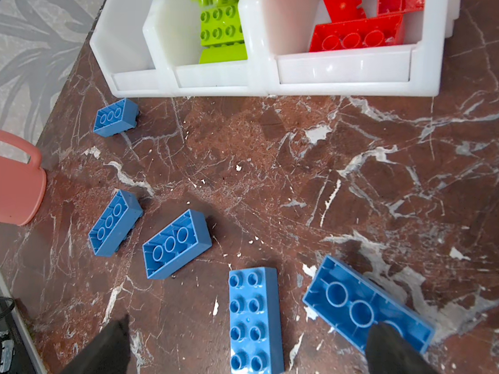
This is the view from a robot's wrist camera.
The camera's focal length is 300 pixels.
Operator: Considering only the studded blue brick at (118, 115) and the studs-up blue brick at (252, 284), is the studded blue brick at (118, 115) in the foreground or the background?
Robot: The background
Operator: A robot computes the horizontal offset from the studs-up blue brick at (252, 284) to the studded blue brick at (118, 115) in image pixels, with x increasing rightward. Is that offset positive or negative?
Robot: Negative
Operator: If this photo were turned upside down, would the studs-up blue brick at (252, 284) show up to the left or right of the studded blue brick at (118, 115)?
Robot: Left
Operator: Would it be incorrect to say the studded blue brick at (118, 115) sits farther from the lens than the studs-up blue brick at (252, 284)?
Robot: No
